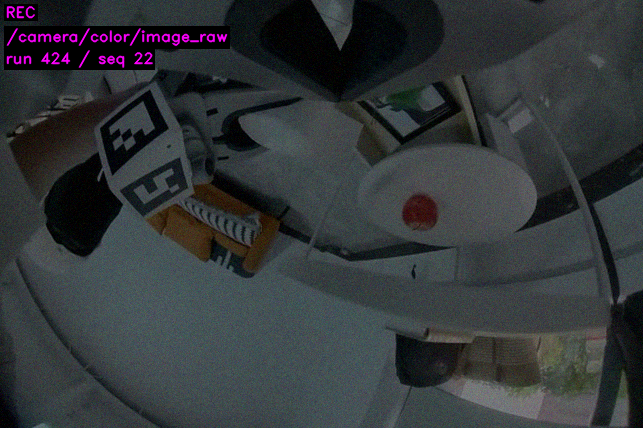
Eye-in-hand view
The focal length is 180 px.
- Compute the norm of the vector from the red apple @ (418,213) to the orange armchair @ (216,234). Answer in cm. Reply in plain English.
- The actual distance between the red apple @ (418,213) and the orange armchair @ (216,234) is close to 168.1 centimeters.
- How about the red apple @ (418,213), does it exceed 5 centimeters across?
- Yes.
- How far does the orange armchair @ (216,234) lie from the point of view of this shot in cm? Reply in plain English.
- The distance from the camera to the orange armchair @ (216,234) comes out to 139.4 centimeters.
